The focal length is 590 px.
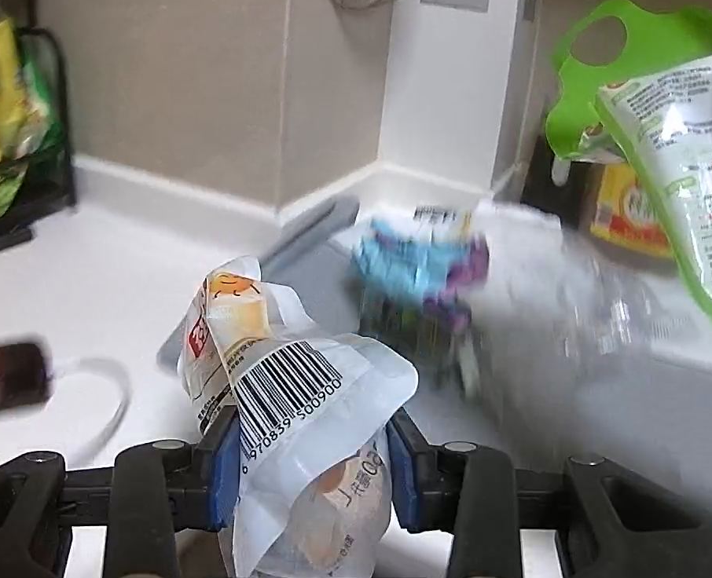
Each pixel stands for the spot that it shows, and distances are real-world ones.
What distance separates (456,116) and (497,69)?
0.249 ft

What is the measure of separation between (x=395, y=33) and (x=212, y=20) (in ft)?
0.782

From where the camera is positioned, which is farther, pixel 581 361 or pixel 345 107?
pixel 345 107

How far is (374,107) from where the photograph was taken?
66.4 cm

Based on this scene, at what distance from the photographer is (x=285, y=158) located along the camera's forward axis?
1.731 feet

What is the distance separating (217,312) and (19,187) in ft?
1.765

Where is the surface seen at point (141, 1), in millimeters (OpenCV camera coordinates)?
(-212, -291, 512)

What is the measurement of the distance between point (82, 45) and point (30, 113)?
100 mm

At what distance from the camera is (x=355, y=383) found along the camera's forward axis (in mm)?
126

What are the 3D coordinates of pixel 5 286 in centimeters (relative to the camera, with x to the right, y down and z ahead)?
(-32.6, -0.2, 47.7)

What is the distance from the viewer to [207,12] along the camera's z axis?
19.27 inches

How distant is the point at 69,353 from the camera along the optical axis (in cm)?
40.0

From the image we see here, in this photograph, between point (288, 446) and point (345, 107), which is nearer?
point (288, 446)

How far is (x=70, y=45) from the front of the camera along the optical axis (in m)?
0.572

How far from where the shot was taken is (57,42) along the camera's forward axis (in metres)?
0.546

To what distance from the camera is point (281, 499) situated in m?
0.115

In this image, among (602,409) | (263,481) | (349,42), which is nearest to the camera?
(263,481)

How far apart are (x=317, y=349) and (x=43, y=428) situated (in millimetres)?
278

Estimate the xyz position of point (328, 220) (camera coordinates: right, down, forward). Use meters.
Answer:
(-0.028, -0.068, 0.580)

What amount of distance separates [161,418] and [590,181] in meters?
0.550

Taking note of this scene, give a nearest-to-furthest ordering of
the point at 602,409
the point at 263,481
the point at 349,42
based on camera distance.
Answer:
the point at 263,481 → the point at 602,409 → the point at 349,42

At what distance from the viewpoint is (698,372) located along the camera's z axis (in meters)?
0.435
